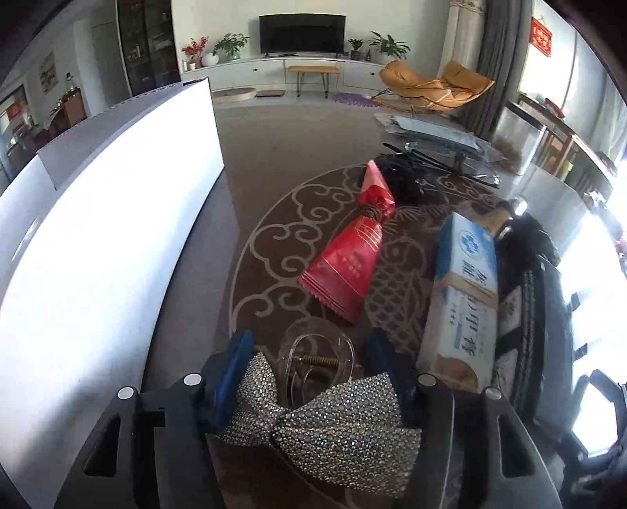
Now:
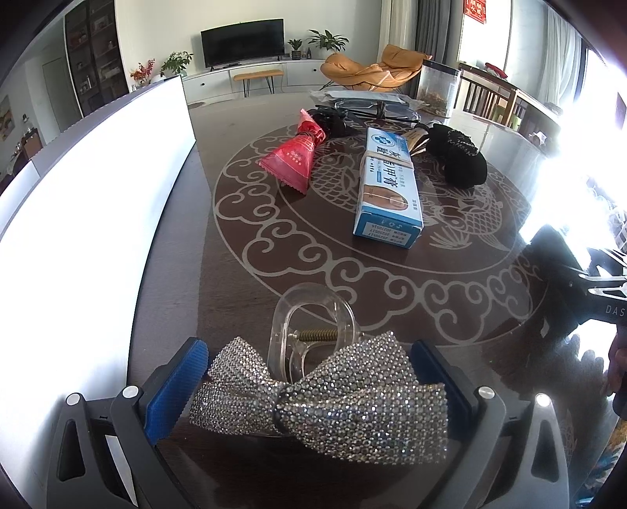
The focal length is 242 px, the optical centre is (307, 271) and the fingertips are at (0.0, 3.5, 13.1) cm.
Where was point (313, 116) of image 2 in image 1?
[383, 173]
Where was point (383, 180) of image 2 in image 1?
[462, 342]
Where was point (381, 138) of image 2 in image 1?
[468, 241]
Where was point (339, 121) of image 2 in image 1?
[414, 185]
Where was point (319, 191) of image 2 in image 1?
[375, 319]
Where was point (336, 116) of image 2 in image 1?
[411, 175]
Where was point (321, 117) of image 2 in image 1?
[393, 175]
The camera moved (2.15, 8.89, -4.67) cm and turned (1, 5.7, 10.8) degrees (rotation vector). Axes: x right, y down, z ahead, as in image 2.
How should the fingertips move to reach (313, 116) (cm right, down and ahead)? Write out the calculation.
Match in image 1: (383, 173)
Lens distortion: too large to triangulate
Depth ≈ 23.4 cm
Right of the camera ≈ 0.6 cm
Down from the camera ≈ -17.7 cm
Offset = (right, down, depth) − fingertips = (0.6, -17.7, 23.4) − (0.0, 3.5, 13.1) = (0.6, -21.2, 10.3) cm
Between the fingers? no
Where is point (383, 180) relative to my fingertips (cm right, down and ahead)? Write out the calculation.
Match in image 1: (462, 342)
Lens distortion: too large to triangulate
Depth ≈ 15.6 cm
Right of the camera ≈ 5.4 cm
Down from the camera ≈ -6.5 cm
Offset = (right, down, depth) − fingertips = (5.4, -6.5, 15.6) − (0.0, 3.5, 13.1) = (5.4, -10.0, 2.5) cm
Between the fingers? no
